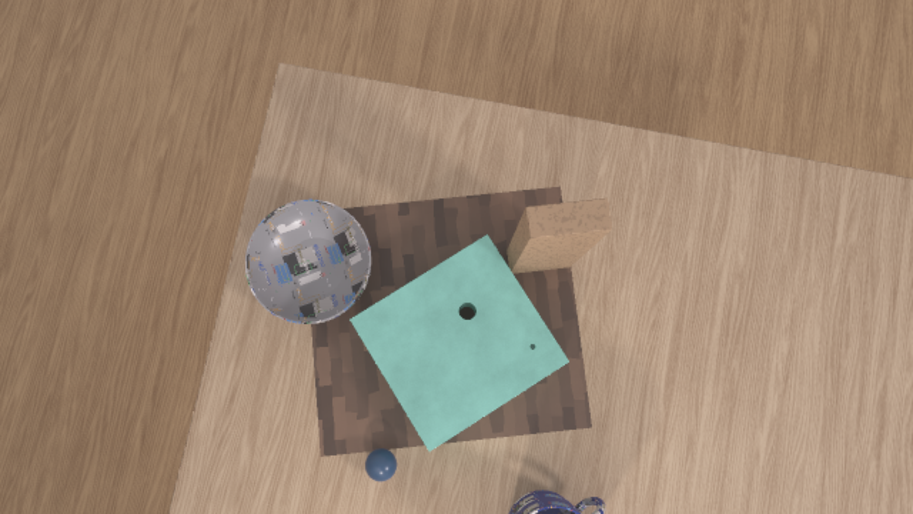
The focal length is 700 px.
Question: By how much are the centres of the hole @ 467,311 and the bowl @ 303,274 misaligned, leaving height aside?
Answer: Roughly 211 mm.

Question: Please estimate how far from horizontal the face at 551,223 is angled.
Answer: Roughly 0 deg.

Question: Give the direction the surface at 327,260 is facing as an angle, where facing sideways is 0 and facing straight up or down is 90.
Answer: Roughly 90 deg.

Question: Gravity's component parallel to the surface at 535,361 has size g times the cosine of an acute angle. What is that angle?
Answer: Roughly 90 deg.

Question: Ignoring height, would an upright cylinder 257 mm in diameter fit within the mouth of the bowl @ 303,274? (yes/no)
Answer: No.

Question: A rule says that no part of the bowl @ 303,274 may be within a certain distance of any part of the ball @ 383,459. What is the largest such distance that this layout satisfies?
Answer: Roughly 172 mm.

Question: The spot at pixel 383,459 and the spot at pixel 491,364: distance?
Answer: Roughly 176 mm.

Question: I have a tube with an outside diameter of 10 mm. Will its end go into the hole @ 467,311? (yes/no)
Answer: Yes.

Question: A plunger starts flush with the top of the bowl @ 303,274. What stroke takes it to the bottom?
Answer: Roughly 50 mm.

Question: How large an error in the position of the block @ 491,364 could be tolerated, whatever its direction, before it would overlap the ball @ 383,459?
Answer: Roughly 43 mm.

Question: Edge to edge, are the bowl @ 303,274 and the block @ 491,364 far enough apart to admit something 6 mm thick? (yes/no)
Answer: Yes.

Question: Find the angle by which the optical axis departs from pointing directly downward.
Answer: Roughly 9 deg.

